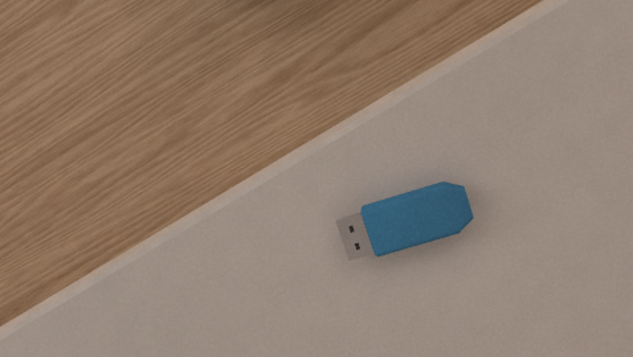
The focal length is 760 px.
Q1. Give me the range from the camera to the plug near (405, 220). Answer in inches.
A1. Around 9.6 in.

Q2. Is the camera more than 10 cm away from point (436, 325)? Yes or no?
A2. yes

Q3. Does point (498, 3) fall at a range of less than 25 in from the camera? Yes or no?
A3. no

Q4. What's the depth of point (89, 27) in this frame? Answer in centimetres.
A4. Around 102.6 cm.

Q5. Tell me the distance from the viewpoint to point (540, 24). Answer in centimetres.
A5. 23.3 cm, roughly.

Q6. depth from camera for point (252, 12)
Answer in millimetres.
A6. Depth: 996 mm.

